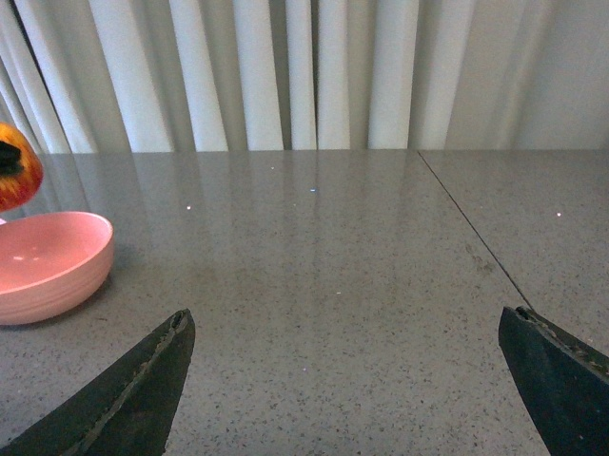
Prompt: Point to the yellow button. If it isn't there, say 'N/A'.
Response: N/A

Prompt: Say how far pixel (520, 98) is from pixel (321, 19). Measure in centimetres. Tell me briefly.
Response: Somewhere around 39.3 cm.

